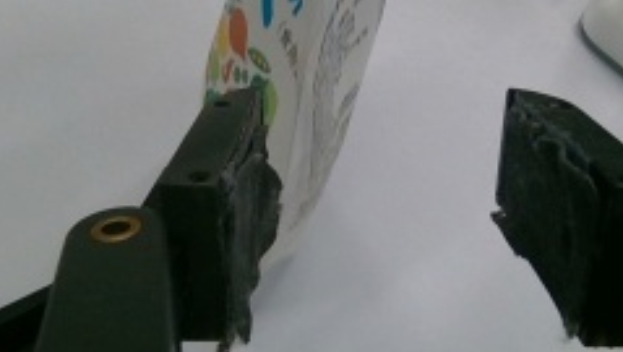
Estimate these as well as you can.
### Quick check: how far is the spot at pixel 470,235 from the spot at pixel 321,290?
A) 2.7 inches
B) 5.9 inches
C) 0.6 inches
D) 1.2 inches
A

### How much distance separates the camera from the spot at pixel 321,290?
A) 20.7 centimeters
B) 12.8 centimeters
A

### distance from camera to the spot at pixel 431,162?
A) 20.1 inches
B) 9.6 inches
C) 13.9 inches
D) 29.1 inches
B

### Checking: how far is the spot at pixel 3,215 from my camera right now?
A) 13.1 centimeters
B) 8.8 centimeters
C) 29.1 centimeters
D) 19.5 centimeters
D

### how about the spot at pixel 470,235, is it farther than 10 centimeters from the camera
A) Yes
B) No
A

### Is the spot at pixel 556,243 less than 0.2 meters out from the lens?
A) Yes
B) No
A

